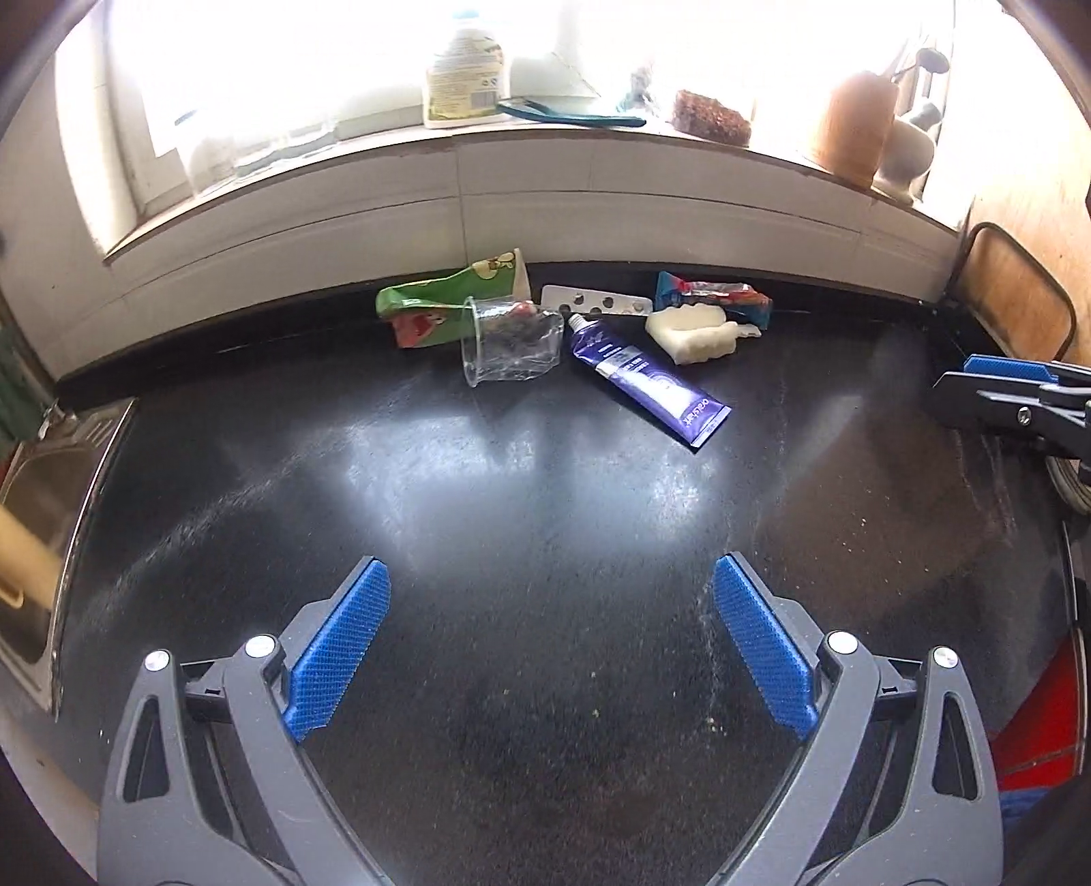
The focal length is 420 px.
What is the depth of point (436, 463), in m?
0.281
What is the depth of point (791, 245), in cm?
36.4
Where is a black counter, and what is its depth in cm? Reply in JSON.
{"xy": [546, 518], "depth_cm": 25.6}
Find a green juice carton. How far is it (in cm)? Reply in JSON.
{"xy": [451, 303], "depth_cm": 33.5}
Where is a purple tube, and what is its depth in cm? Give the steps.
Position in the image: (641, 371)
Edge pixels: (570, 326), (715, 431)
Apparent span = sqrt((715 - 570)^2 + (431 - 326)^2) = 179 px
True span: about 14.3 cm
Distance = focal length * true span / apparent span = 420 * 14.3 / 179 = 33.6 cm
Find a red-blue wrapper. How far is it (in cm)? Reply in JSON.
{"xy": [716, 296], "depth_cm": 35.2}
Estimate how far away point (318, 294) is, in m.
0.355
